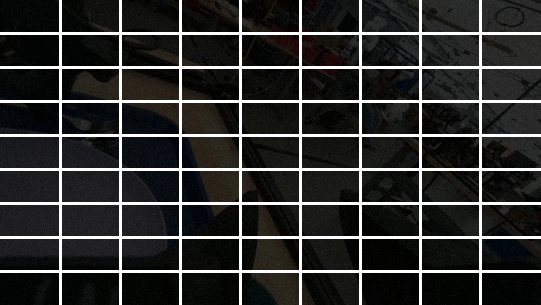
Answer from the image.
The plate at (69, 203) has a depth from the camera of 28cm.
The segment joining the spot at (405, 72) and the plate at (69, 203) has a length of 540cm.
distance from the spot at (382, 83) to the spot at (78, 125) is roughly 377cm
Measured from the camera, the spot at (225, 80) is 325cm away.
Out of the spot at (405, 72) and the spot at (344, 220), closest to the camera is the spot at (344, 220).
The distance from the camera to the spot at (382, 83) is 360cm.
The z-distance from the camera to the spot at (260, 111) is 325cm.
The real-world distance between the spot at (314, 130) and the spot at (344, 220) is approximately 377cm.
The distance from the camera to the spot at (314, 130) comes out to 381cm.
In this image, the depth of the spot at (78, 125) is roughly 38cm.
